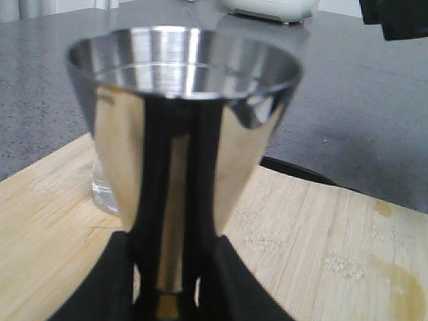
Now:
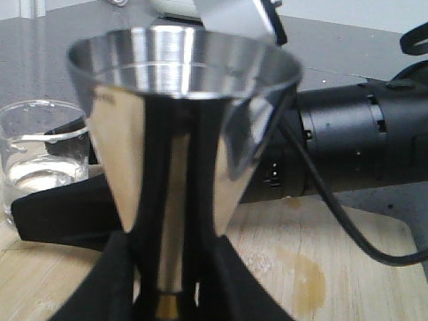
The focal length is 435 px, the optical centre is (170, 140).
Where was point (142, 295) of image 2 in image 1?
on the gripper
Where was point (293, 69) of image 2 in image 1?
on the gripper
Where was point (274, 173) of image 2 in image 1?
moved
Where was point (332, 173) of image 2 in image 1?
moved
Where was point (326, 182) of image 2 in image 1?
moved
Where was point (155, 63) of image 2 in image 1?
moved
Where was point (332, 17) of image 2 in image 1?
hidden
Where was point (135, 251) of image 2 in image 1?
on the gripper
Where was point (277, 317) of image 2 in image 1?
on the gripper
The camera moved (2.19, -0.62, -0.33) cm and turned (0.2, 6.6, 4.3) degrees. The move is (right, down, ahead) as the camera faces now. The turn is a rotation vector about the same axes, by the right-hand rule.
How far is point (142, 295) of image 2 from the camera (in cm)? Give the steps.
In image 1: it moves with the camera, so can't triangulate
Depth by eye ≈ 8.2 cm
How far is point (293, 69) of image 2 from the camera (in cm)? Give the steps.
In image 1: it moves with the camera, so can't triangulate
Depth by eye ≈ 9.0 cm
